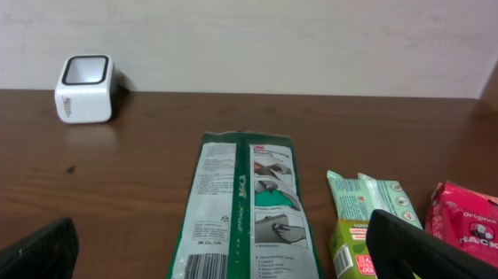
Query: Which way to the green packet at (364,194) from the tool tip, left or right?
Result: Right.
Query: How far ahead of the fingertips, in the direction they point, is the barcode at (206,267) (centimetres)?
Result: 10.9 centimetres.
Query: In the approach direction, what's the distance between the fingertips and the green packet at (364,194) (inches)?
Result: 7.6 inches.
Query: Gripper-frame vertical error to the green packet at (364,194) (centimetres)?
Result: Down: 12.3 centimetres.
